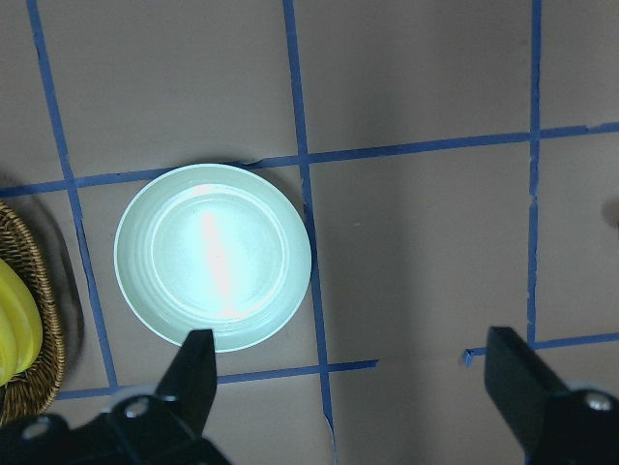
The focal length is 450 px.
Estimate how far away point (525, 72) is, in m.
0.450
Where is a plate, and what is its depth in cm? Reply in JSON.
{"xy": [211, 244], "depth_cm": 47.1}
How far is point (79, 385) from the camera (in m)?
0.509
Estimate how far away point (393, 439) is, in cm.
54.0
